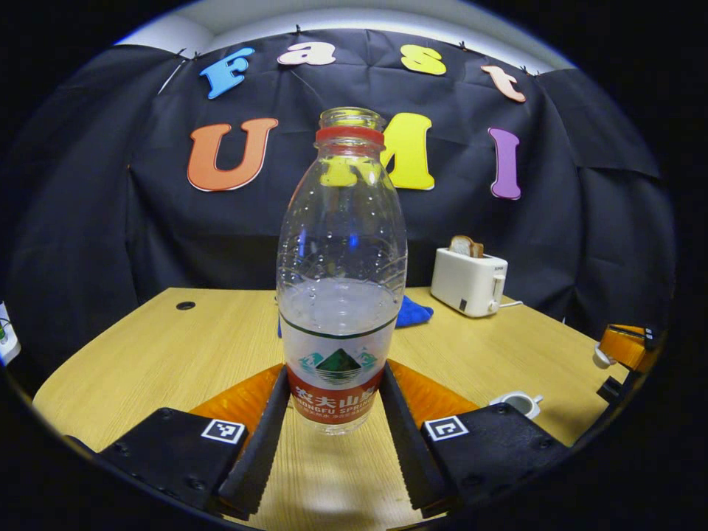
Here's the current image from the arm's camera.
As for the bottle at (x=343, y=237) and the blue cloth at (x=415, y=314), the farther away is the blue cloth.
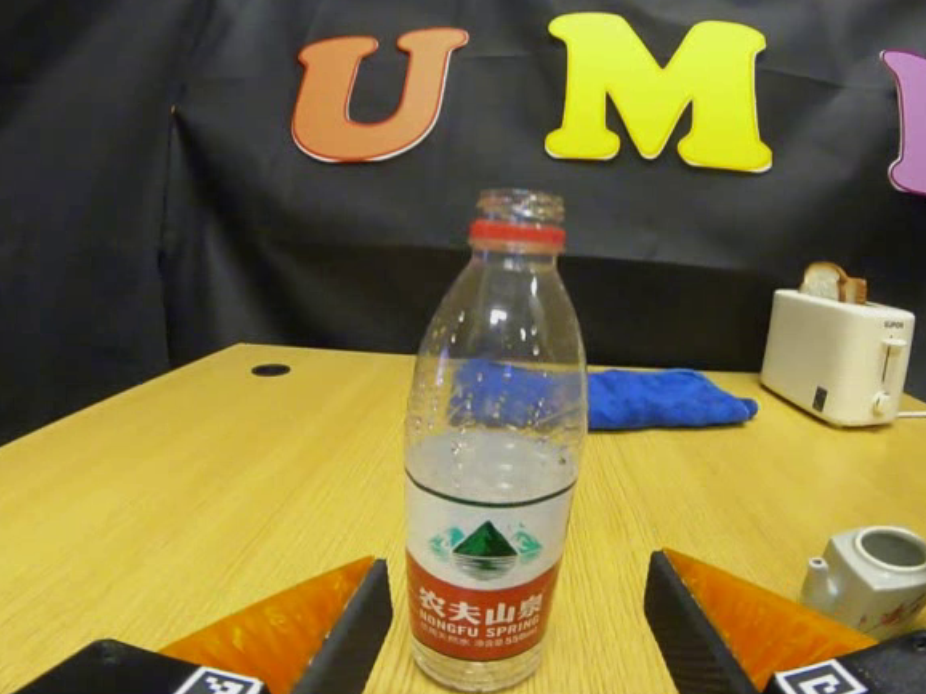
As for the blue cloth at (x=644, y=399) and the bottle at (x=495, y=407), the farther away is the blue cloth.
